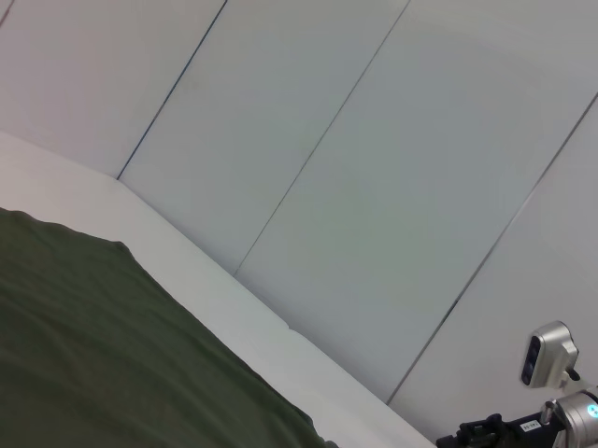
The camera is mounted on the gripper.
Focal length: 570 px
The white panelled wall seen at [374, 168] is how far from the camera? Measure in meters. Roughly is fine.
1.03 meters
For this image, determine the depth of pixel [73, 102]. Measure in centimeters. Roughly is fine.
111 centimeters
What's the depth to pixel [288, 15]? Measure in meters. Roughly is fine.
1.14 meters
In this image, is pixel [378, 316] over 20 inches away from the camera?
Yes
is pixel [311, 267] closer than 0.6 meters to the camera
No
